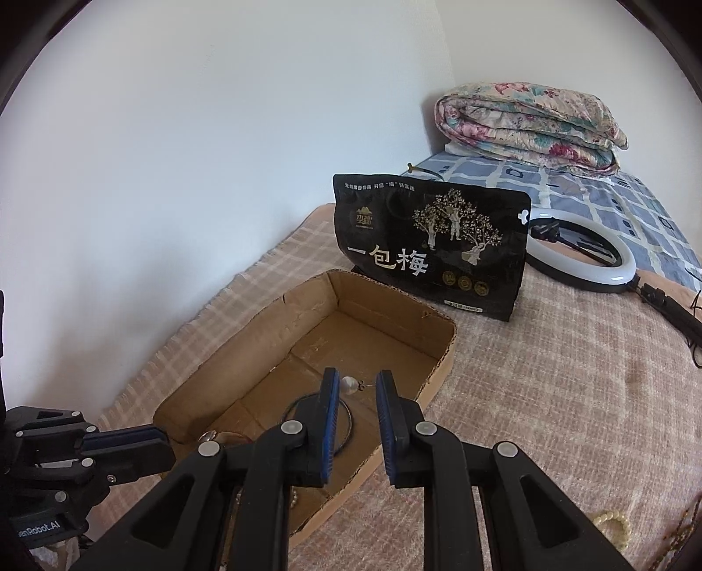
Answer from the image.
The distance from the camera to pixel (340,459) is 19.5 centimeters.
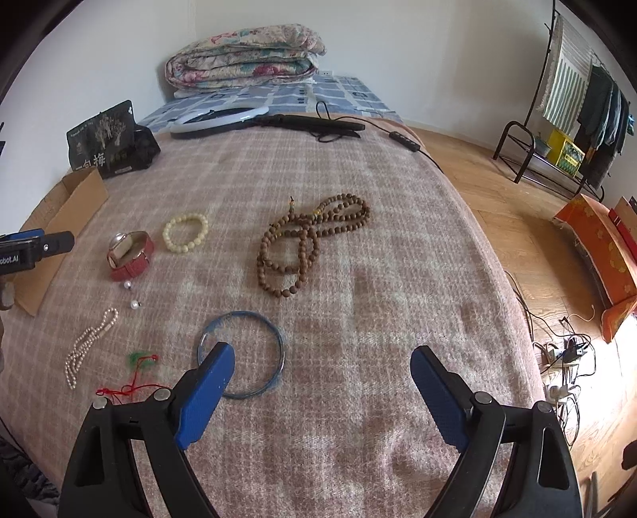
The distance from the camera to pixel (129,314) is 17.8 centimeters.
